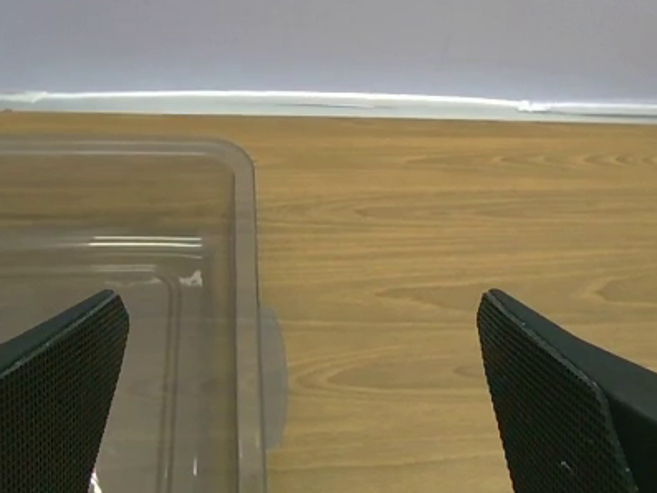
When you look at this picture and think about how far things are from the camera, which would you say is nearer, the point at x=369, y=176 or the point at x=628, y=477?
point at x=628, y=477
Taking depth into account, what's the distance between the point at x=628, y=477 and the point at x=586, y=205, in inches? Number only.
23.2
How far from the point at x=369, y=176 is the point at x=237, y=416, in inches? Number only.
12.3
